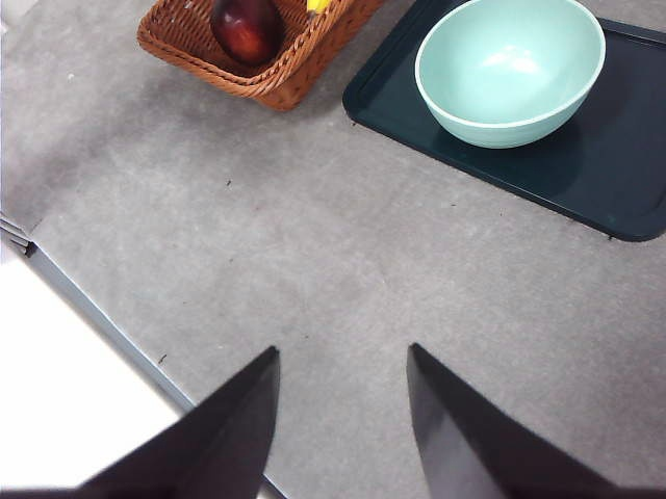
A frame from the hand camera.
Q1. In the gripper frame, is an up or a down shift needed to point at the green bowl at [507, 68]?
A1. up

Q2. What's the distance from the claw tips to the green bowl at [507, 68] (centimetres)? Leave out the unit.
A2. 32.6

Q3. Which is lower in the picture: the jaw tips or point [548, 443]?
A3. point [548, 443]

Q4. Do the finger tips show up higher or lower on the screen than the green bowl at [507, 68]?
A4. lower

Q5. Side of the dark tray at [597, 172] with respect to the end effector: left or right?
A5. right

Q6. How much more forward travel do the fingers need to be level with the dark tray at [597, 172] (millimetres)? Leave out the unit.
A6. 212

